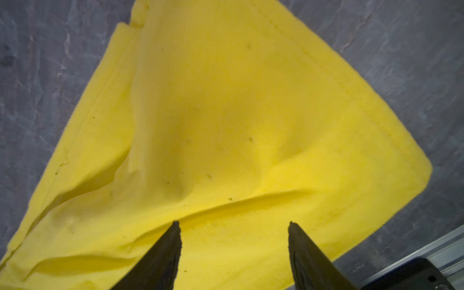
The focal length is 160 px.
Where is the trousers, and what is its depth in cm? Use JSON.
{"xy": [226, 125], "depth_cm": 11.7}
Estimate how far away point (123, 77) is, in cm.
11.0
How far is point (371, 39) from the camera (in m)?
0.104
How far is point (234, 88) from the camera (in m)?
0.110
